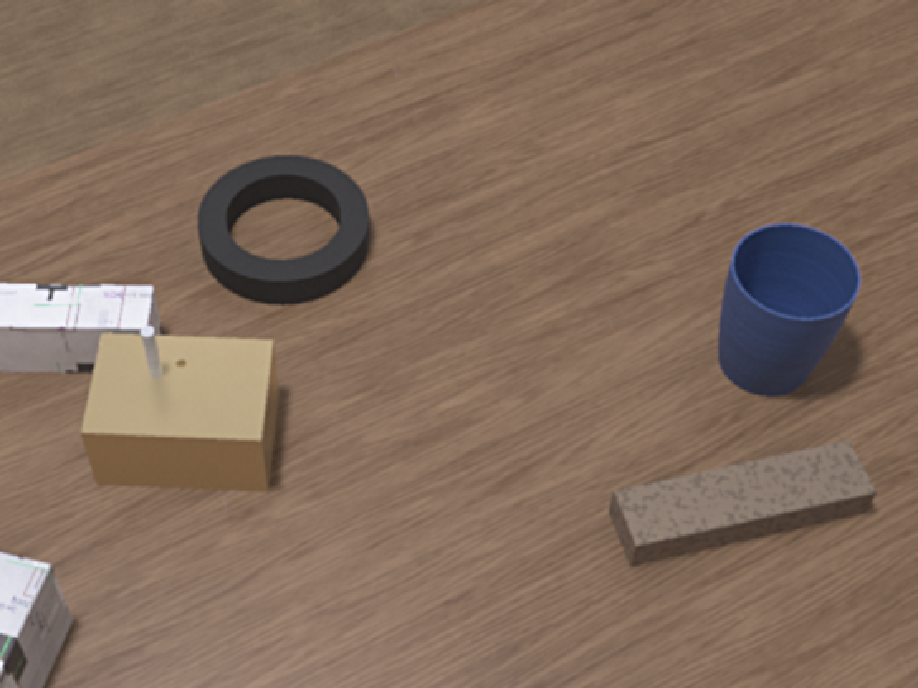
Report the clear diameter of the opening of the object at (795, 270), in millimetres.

Roughly 71 mm

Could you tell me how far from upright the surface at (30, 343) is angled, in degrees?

Roughly 0°

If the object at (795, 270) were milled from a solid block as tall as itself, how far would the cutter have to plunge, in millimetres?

Roughly 79 mm

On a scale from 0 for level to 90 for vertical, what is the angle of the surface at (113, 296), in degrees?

Roughly 0°

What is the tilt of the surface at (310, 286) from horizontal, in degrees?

Roughly 89°

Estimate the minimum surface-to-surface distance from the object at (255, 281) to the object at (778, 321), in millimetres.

Roughly 230 mm

